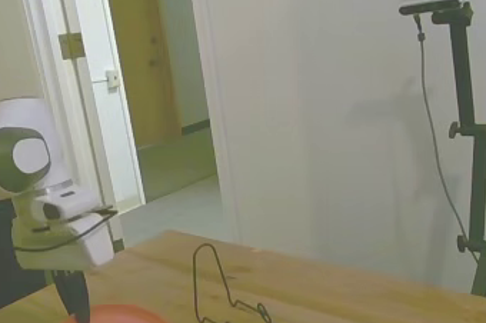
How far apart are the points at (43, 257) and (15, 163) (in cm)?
19.7
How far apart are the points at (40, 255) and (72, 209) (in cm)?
13.0
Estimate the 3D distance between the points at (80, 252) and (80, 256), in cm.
0.7
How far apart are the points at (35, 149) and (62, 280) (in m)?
0.218
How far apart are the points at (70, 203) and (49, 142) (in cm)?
9.8
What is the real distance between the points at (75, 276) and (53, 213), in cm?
11.6
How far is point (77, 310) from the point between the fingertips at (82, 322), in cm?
2.9
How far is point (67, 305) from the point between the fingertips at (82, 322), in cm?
3.5
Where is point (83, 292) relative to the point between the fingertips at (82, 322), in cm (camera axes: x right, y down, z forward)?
0.6, -4.9, -1.2
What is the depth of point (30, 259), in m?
0.857
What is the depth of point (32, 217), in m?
0.783
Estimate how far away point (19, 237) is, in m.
0.861
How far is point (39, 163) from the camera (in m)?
0.737
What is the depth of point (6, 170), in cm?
68.9
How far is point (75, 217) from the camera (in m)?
0.773
